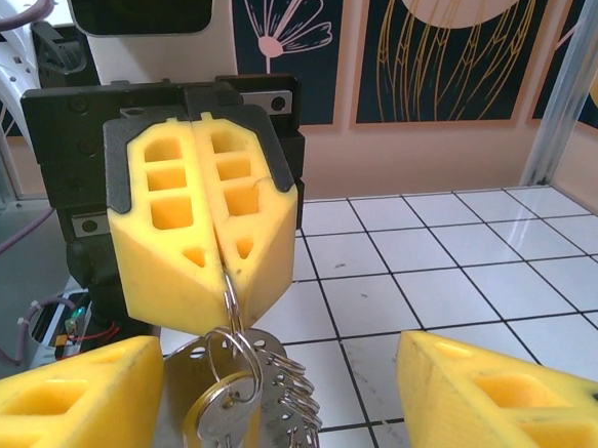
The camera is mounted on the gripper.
**Is a small rightward camera yaw a good way to centre the silvery holed plate at (172, 366)?**
No.

**If the goal is to get the silvery holed plate at (172, 366) farther from the photo's vertical midline, should I tap its left or right side?**
Right.

